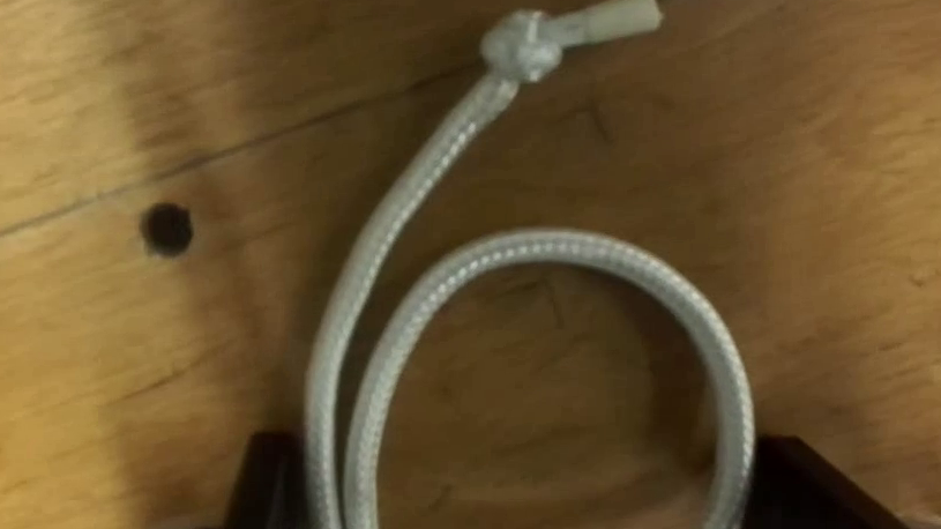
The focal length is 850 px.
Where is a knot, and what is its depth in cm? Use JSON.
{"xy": [518, 46], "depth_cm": 13.6}
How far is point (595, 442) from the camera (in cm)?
15.9
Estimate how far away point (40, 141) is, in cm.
14.5
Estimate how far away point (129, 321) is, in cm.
15.3
